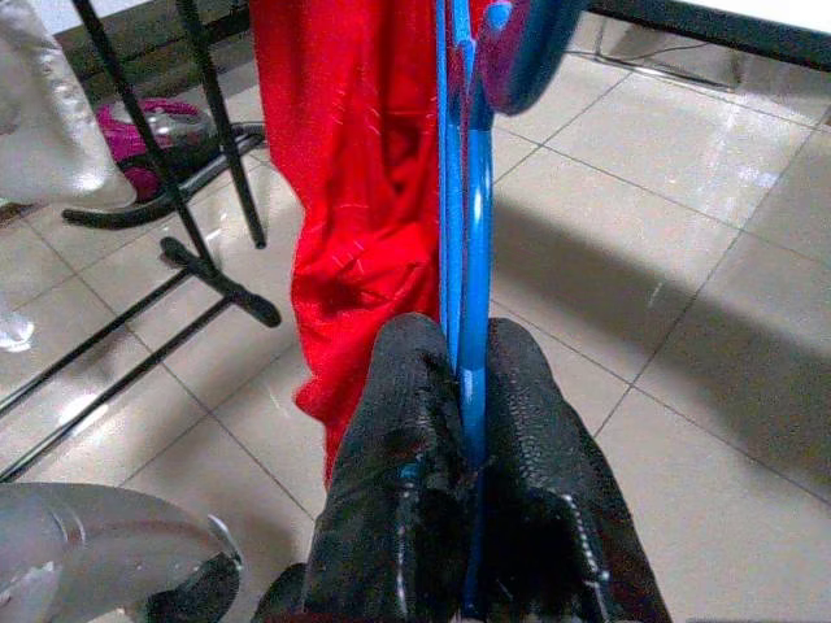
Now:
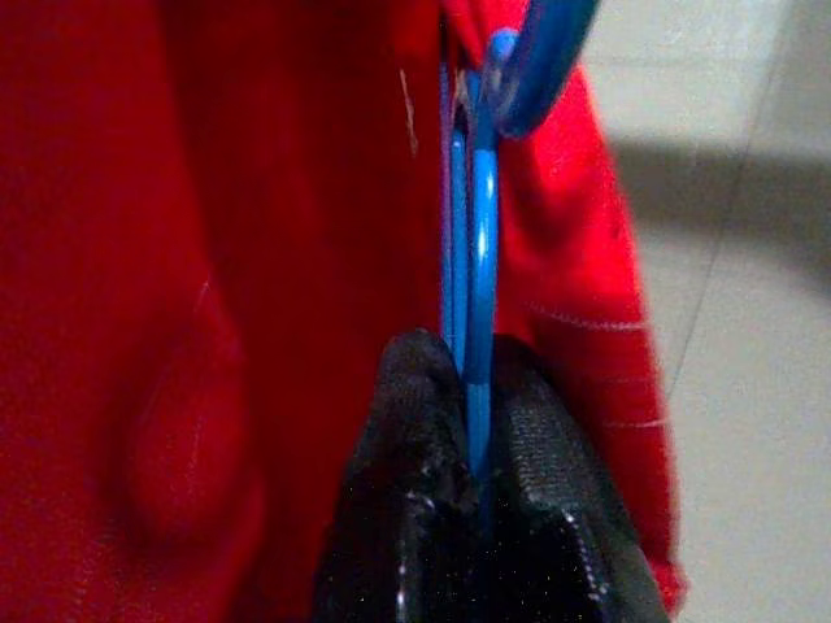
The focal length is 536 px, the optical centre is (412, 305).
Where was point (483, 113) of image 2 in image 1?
on the gripper
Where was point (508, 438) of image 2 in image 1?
on the gripper
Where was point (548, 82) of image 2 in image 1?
on the gripper
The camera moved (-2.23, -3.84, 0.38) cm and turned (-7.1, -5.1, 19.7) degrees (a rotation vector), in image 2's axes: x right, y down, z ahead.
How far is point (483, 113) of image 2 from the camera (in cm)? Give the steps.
In image 1: it moves with the camera, so can't triangulate
Depth ≈ 7.3 cm
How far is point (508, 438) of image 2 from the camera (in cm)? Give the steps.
In image 1: it moves with the camera, so can't triangulate
Depth ≈ 6.7 cm
